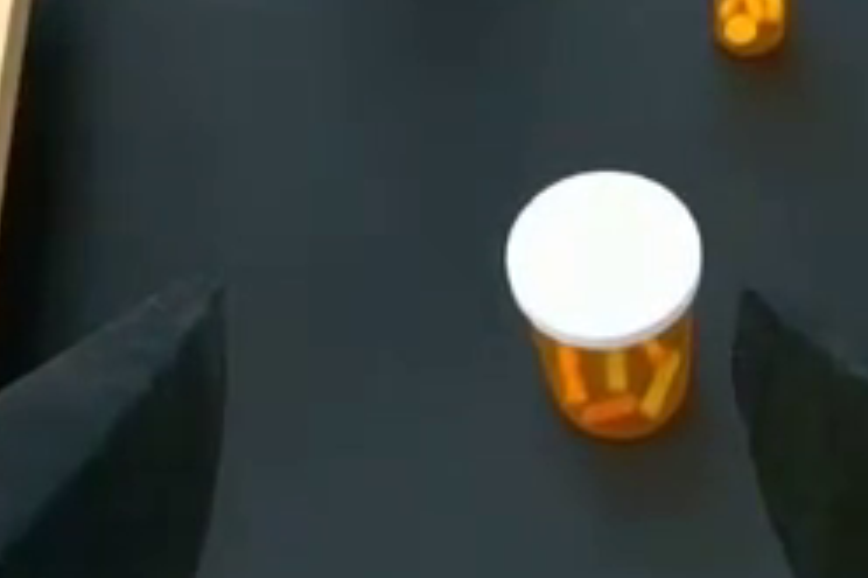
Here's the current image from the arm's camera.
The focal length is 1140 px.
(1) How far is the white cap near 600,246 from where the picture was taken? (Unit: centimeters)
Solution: 26.5 cm
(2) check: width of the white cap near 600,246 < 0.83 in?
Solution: No
